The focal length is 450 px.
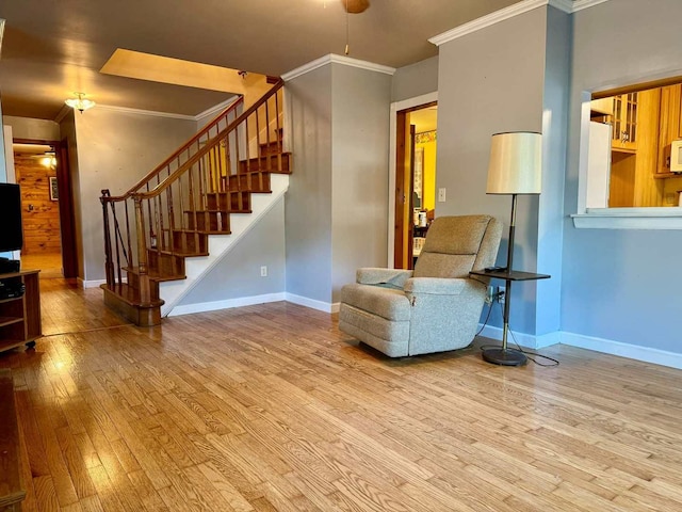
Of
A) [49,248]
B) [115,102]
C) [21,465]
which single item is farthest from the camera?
[49,248]

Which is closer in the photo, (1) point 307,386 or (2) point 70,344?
(1) point 307,386

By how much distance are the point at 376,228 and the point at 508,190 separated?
2.13 metres

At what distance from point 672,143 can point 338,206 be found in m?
3.30

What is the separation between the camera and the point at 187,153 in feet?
21.8

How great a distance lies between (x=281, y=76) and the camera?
496 centimetres

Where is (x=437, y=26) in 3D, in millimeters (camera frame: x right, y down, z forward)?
(758, -1805, 3553)

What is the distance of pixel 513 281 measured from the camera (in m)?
3.10

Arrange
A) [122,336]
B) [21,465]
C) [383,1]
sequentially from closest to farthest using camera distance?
[21,465] < [383,1] < [122,336]

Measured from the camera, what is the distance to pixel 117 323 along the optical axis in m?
4.17

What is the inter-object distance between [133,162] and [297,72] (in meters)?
3.16

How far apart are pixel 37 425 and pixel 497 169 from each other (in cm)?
289

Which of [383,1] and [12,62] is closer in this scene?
[383,1]

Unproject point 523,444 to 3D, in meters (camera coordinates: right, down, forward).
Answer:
(0.79, 0.81, 1.95)

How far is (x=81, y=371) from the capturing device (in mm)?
2904

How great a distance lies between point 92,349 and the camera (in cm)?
339

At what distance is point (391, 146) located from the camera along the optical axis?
4.80 m

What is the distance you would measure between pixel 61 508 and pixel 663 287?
3.41 m

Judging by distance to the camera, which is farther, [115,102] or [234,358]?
[115,102]

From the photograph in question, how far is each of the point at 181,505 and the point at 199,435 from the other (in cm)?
50

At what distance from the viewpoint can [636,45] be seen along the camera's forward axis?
292 cm

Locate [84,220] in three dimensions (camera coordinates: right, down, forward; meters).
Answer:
(-3.52, -0.49, 6.21)

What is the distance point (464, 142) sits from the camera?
368 centimetres
